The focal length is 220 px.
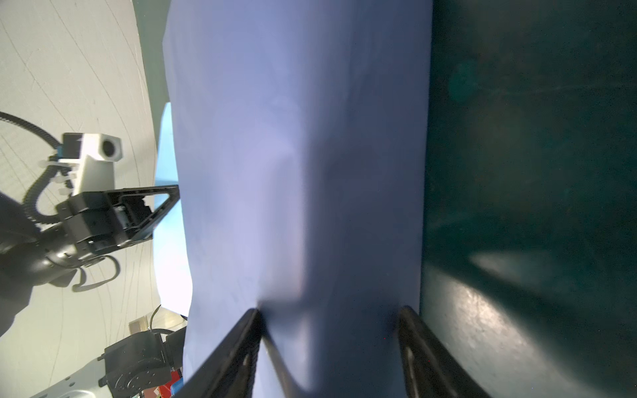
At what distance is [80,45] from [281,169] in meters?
0.79

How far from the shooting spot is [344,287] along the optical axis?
0.07 m

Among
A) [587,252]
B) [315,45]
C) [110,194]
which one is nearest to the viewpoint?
[315,45]

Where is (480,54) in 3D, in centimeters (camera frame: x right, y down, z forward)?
(6.4, -5.3, 9.1)

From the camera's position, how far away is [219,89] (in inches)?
3.24

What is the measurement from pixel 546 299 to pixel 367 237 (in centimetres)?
7.7

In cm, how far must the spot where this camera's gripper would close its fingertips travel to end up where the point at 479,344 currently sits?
7.6

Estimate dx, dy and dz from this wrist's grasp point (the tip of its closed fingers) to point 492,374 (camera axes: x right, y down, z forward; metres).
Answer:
(0.078, 0.029, 0.008)

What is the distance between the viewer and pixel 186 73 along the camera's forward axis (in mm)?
108

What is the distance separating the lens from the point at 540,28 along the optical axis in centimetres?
7.9

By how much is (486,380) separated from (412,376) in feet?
0.20

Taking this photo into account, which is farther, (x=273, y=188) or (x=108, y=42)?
(x=108, y=42)

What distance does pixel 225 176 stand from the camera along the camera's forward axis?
3.48 inches

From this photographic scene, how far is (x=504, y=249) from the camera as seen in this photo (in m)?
0.09

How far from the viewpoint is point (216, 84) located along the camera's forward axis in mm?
84

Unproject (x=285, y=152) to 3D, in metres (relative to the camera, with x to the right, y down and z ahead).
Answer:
(-0.011, -0.011, 0.063)

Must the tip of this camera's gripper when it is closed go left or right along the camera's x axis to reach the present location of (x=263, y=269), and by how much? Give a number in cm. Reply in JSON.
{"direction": "left", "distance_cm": 2.1}

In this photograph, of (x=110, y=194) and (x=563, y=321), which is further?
(x=110, y=194)

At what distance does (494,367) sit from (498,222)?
6.4 cm

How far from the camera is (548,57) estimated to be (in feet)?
0.26

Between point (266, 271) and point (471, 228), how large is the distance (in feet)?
0.30

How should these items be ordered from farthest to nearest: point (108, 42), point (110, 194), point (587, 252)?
1. point (108, 42)
2. point (110, 194)
3. point (587, 252)

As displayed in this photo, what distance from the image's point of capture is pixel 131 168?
608 millimetres

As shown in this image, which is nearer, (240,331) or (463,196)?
(240,331)

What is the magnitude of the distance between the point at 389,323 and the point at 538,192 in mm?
73

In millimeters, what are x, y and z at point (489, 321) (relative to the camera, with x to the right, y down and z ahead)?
(74, 55, 101)

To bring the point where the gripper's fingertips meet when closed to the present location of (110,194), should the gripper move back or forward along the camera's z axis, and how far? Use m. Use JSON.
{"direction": "forward", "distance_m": 0.169}
